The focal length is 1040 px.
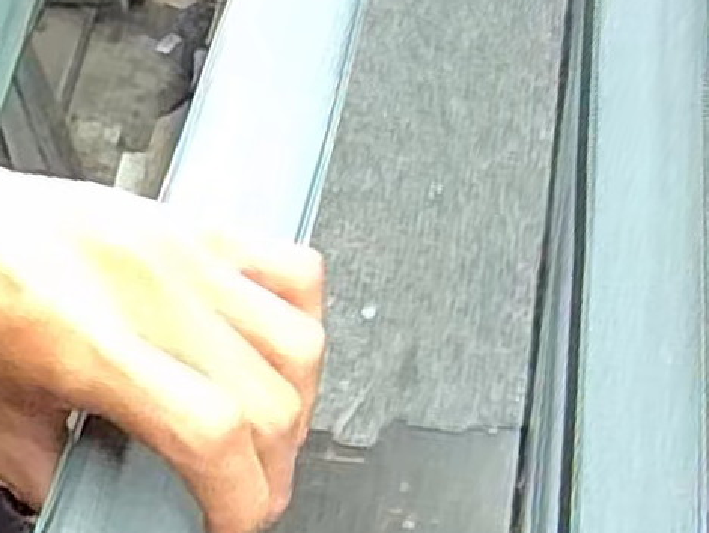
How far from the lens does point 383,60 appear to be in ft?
1.801

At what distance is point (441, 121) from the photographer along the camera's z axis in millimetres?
531

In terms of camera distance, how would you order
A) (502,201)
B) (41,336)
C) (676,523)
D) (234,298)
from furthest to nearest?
(502,201) → (676,523) → (234,298) → (41,336)

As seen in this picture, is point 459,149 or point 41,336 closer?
point 41,336

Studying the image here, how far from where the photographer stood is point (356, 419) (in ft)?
1.527

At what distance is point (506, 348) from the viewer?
47.1cm

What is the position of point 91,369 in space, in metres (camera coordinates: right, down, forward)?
(-0.060, 0.024, 0.246)

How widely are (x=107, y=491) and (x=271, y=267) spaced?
0.075 m

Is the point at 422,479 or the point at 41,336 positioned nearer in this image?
the point at 41,336

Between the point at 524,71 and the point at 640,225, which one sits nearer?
the point at 640,225

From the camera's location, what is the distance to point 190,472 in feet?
0.792

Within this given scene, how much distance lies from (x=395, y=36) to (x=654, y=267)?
205mm

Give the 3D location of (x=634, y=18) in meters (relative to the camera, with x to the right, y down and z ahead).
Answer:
(0.139, -0.123, 0.505)

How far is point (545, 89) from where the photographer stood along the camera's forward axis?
0.529 meters

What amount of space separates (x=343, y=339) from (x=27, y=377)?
24.0cm

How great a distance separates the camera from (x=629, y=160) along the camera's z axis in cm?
46.1

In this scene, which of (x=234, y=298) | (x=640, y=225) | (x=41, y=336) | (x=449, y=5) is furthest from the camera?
(x=449, y=5)

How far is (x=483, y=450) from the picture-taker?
455mm

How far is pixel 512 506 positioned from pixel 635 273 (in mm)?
113

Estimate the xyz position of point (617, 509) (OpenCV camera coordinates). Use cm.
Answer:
(10.0, 9.2, 39.0)

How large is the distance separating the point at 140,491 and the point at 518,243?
0.848 feet

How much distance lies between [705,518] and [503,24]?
29.2cm

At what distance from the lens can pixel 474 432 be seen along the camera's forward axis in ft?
1.506
